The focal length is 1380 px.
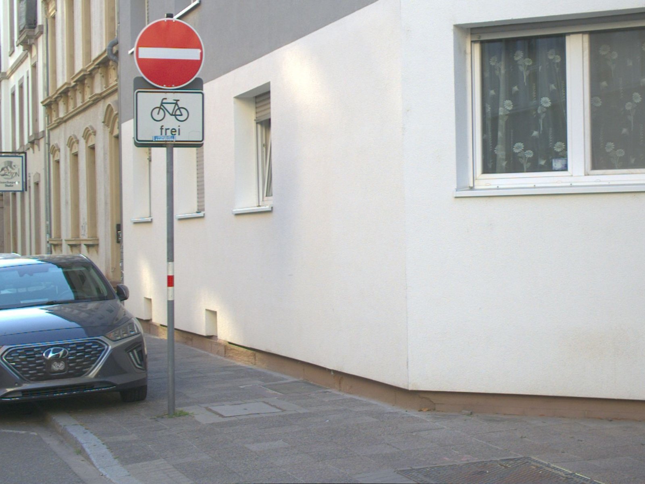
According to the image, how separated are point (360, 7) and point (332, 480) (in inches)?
191

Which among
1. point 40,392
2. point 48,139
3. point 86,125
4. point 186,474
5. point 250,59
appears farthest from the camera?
point 48,139

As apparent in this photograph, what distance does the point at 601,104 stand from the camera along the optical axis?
35.0ft

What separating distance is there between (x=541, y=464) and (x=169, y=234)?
1203 cm

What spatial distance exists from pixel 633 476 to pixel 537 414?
2003 mm

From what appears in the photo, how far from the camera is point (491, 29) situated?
35.1 feet

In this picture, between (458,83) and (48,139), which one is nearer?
(458,83)

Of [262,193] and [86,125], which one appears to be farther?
[86,125]

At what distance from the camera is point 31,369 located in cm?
1222

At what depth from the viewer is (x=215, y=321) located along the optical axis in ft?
58.5

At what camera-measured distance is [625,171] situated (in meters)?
10.6

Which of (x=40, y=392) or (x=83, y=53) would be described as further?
(x=83, y=53)

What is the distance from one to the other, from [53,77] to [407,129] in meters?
24.4

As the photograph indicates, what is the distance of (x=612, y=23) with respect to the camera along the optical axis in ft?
34.6

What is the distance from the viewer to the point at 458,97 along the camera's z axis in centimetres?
1086

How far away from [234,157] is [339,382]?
14.5 ft

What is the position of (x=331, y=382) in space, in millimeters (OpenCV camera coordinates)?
(89, 1364, 13552)

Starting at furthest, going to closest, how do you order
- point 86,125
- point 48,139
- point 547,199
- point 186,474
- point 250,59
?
point 48,139
point 86,125
point 250,59
point 547,199
point 186,474

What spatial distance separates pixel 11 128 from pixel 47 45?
1399 cm

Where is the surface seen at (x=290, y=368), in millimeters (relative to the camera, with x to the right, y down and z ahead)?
(-340, 1354, 14891)

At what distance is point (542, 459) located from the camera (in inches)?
365

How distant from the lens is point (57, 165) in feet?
112

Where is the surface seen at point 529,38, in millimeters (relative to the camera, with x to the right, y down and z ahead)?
(1630, -1590, 10863)
